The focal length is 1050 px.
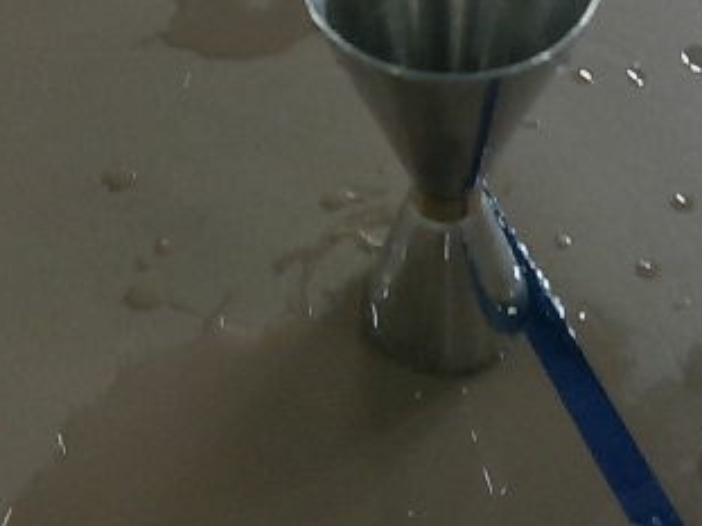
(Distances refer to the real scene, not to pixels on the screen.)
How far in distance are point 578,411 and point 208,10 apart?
6.40 inches

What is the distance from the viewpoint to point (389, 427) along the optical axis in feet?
0.809

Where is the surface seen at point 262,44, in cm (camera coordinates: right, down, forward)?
(-2.6, -6.4, 30.8)

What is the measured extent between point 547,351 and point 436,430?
3.3cm

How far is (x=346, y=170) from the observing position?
11.15 inches

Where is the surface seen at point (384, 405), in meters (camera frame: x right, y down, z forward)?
(0.008, 0.033, 0.249)

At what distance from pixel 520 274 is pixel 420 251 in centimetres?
3.3

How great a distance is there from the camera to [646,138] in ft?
0.922

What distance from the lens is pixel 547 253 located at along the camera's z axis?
0.266 m

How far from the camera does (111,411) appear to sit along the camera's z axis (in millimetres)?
255

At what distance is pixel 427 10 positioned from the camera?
0.618ft

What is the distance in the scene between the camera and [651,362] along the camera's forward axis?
24.9 cm

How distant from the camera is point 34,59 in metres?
0.310

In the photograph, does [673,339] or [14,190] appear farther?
[14,190]

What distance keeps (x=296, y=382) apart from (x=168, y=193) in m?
0.066

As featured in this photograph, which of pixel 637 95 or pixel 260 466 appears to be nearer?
pixel 260 466

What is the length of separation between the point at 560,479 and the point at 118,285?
0.118 meters

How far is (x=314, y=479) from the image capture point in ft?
0.794

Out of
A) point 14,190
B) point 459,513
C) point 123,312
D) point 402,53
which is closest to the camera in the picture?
point 402,53

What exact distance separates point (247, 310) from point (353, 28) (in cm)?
10.1

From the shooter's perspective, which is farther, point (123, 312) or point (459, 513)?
point (123, 312)

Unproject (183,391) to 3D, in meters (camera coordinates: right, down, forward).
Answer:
(-0.038, 0.030, 0.256)

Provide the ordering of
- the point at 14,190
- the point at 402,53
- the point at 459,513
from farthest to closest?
the point at 14,190
the point at 459,513
the point at 402,53
